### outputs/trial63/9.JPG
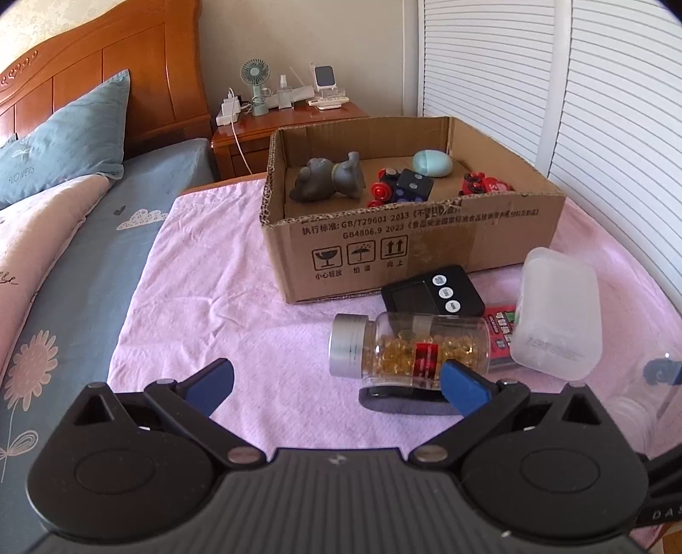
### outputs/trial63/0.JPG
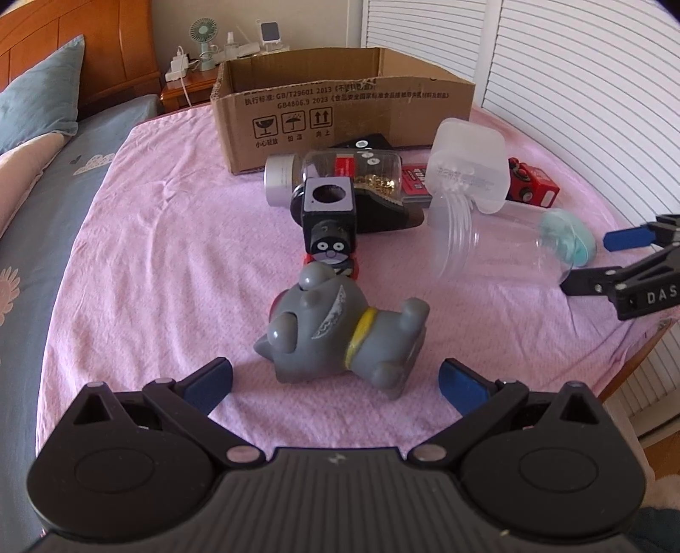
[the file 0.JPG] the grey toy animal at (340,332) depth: 12 cm
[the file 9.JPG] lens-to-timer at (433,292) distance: 23 cm
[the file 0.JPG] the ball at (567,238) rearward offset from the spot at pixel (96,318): 3 cm
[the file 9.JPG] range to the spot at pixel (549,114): 50 cm
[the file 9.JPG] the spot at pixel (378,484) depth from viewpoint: 5 cm
